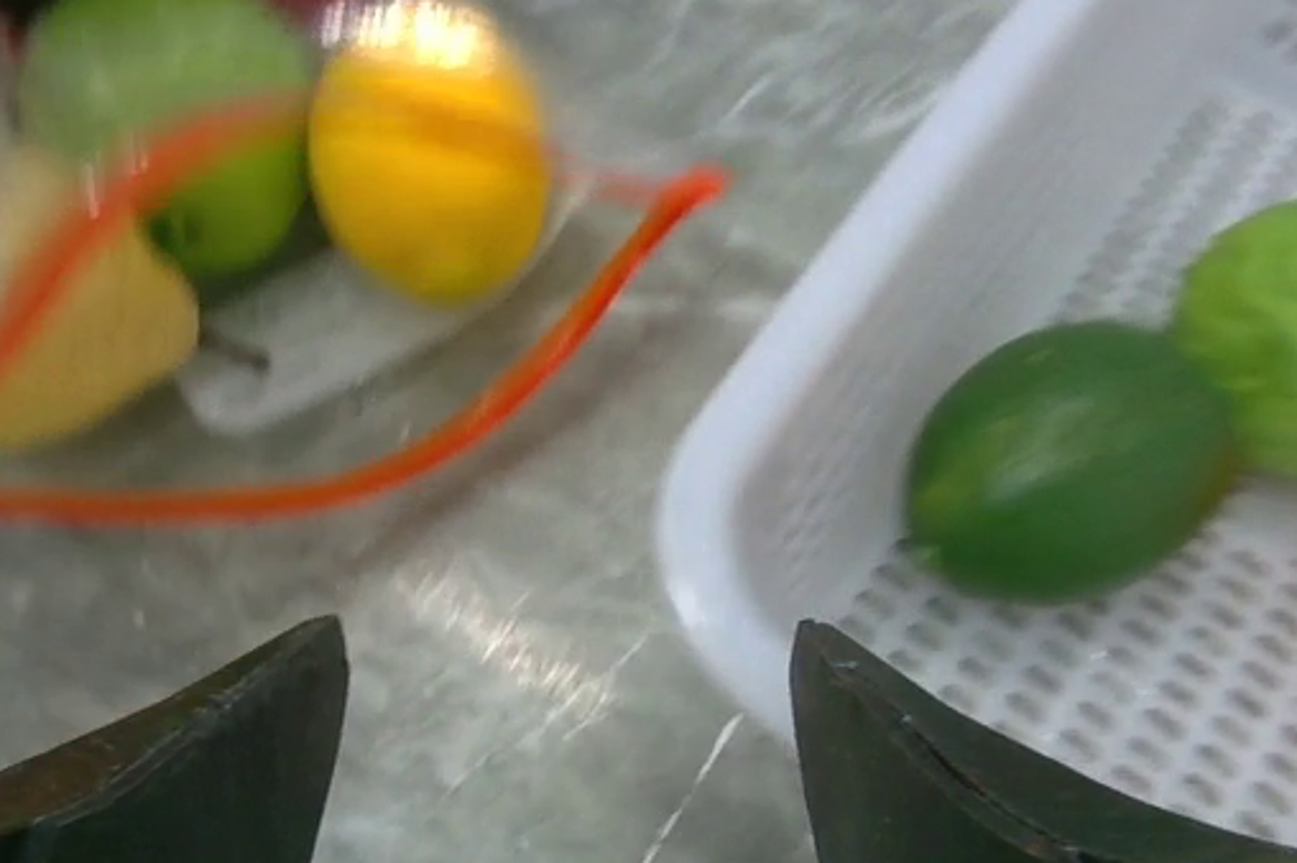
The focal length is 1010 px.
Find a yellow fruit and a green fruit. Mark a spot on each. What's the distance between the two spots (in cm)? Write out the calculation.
Yellow fruit: pixel (430, 159), depth ≈ 25.5 cm
Green fruit: pixel (1076, 458), depth ≈ 23.5 cm
Gap in the image plane ≈ 17.3 cm
Depth gap = 25.5 − 23.5 = 2.0 cm
Total distance = √(gap in the image plane² + depth gap²) = √(17.3² + 2.0²) = 17.4 cm
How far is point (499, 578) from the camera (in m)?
0.281
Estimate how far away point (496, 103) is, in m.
0.262
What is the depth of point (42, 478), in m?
0.288
